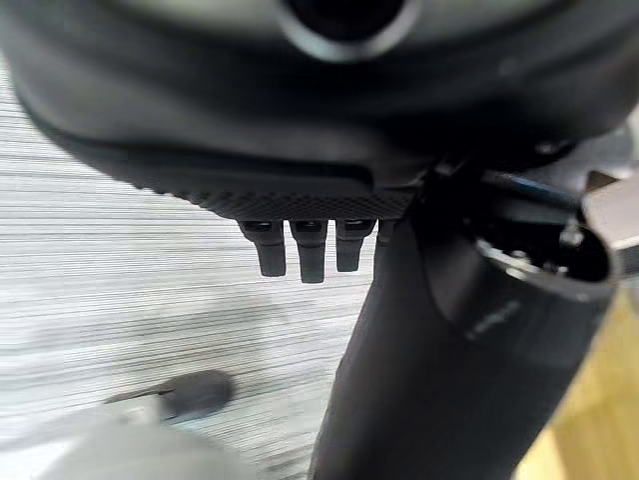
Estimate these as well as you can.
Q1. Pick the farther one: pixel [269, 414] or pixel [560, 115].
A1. pixel [269, 414]

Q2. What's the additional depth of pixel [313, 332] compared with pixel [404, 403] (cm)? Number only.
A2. 52.9

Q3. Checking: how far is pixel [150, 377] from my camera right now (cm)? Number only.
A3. 47.3

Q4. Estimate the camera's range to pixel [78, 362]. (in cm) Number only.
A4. 44.3

